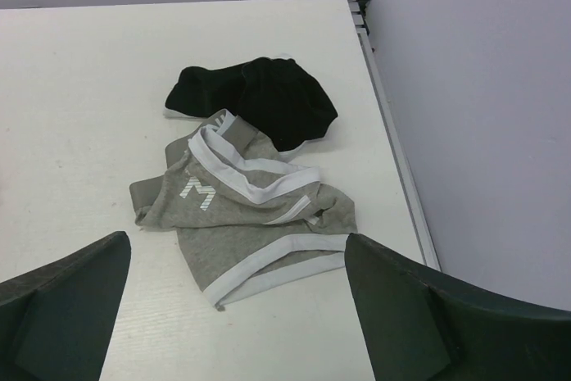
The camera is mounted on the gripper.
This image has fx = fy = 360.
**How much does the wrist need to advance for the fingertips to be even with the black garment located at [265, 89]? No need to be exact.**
Around 260 mm.

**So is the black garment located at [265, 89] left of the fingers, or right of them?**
Right.

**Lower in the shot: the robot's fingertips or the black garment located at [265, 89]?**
The robot's fingertips.

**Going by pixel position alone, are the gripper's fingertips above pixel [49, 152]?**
No.

